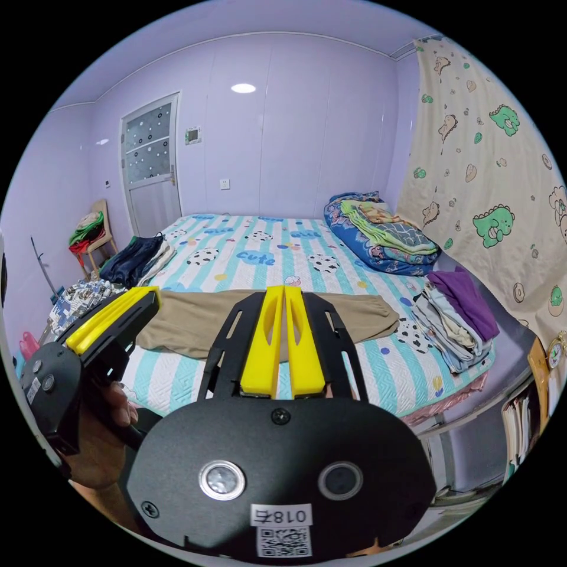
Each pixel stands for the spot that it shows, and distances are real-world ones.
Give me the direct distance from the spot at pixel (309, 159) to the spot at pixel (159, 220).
The straight-line distance between the spot at pixel (309, 159) and the spot at pixel (159, 220) is 5.9 feet.
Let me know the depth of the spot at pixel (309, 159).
The depth at the spot at pixel (309, 159) is 4.1 feet.
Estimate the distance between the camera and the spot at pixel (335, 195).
The spot at pixel (335, 195) is at a depth of 4.8 feet.
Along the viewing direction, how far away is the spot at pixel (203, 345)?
The camera is separated from the spot at pixel (203, 345) by 1.4 feet.
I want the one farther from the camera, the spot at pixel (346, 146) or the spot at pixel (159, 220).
Depth comparison of the spot at pixel (346, 146) and the spot at pixel (159, 220): the farther is the spot at pixel (159, 220).
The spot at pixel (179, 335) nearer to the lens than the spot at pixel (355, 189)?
Yes
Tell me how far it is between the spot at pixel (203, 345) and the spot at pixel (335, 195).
The spot at pixel (203, 345) and the spot at pixel (335, 195) sit about 5.4 feet from each other.
